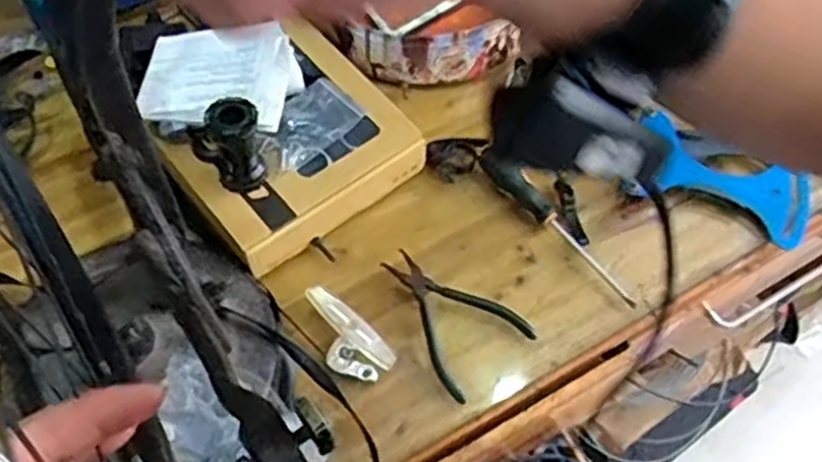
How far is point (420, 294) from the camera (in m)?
0.741
